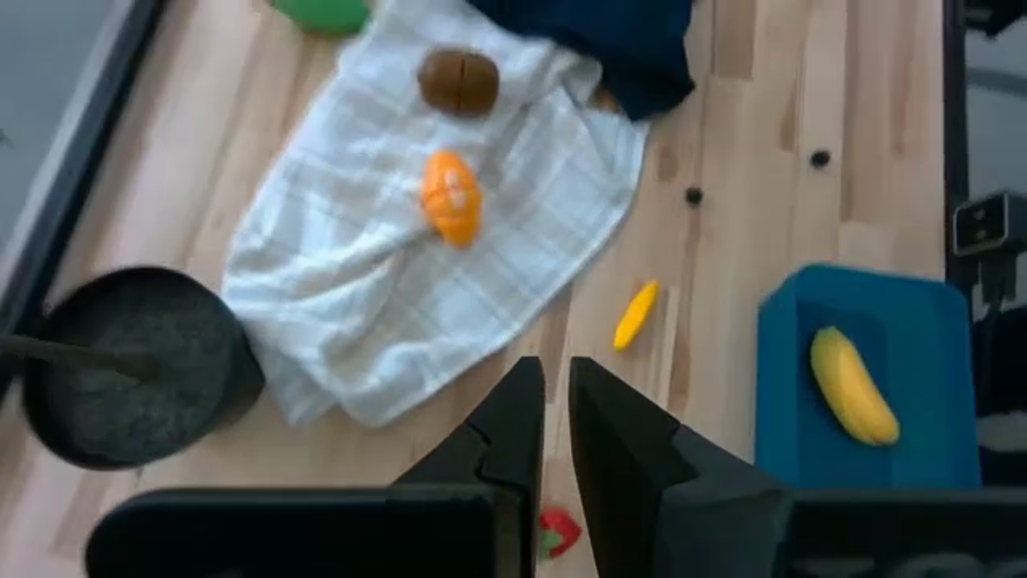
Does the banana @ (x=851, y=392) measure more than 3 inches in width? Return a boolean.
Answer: False
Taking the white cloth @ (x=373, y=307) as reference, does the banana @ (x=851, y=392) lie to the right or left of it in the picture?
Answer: Right
